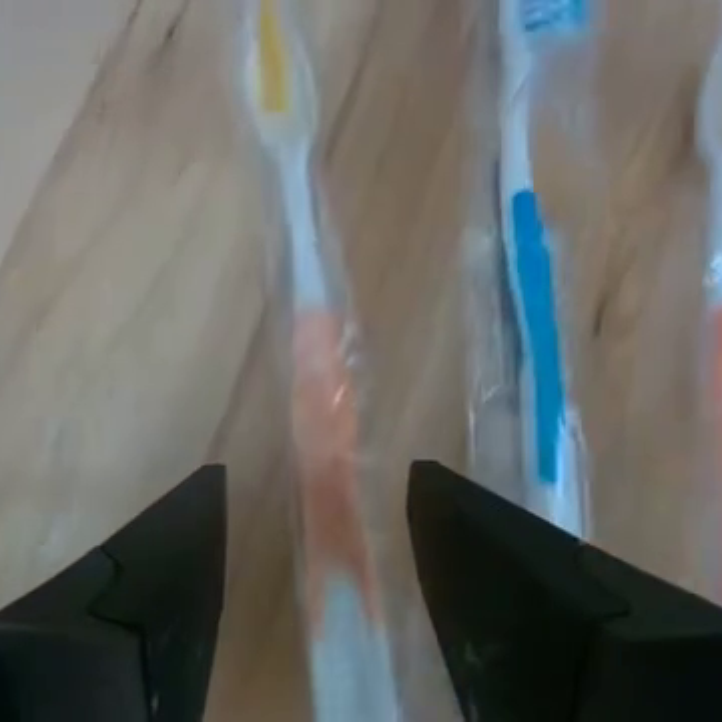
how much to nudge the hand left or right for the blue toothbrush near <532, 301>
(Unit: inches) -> right by 1.7
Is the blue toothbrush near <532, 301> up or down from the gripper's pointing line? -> up
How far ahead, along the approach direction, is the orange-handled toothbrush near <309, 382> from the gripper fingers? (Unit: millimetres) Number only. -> 25
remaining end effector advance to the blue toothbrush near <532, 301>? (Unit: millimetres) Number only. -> 33
